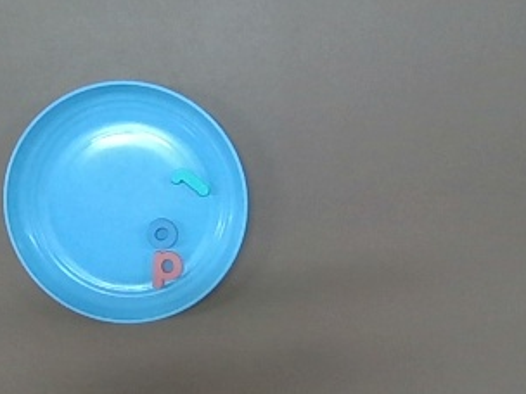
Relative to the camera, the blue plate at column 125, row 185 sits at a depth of 56.1 centimetres.
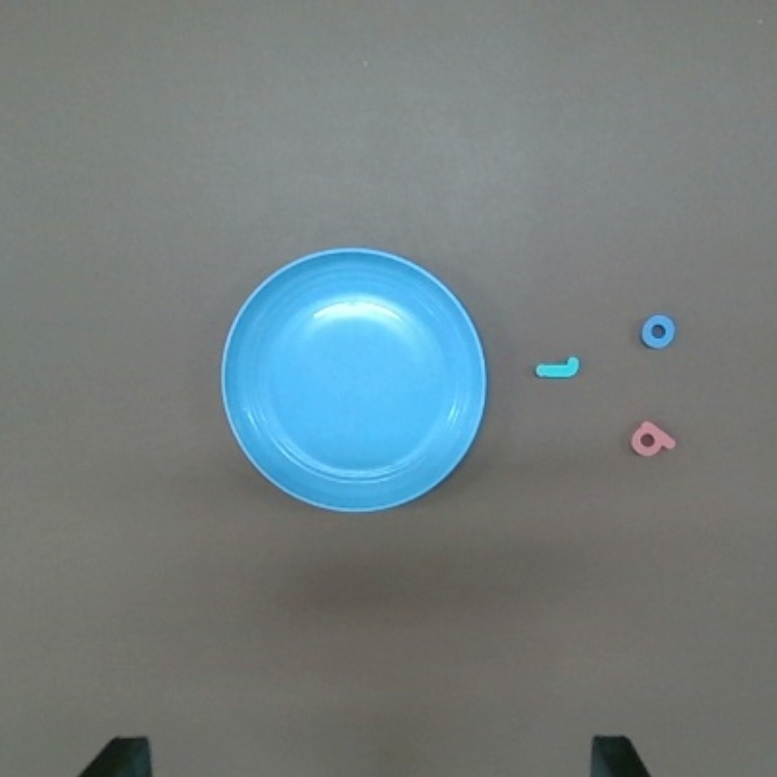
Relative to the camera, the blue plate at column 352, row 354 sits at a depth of 57.2 centimetres.
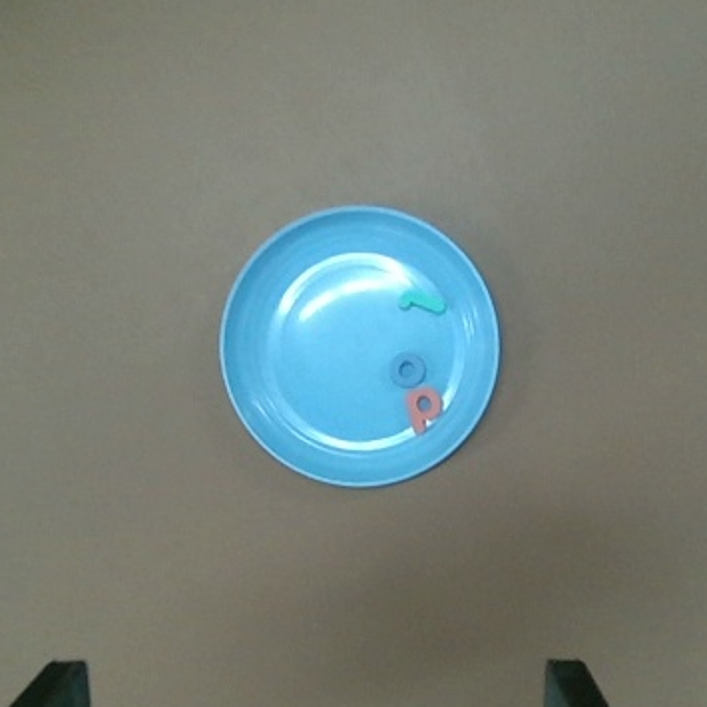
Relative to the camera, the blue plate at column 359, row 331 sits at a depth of 56.3 centimetres.
